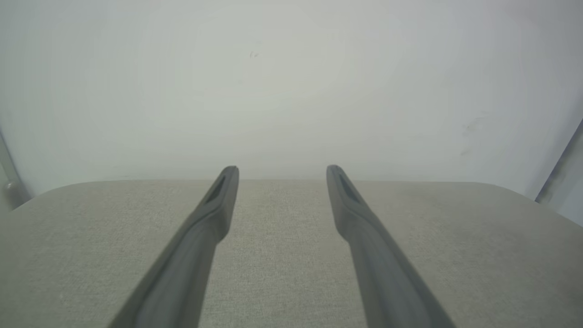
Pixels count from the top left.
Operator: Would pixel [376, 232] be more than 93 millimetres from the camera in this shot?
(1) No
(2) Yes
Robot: 1
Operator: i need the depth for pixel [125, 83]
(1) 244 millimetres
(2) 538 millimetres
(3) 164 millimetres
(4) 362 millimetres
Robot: 2
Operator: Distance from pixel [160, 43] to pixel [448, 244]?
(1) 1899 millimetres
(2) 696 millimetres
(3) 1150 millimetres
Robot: 2
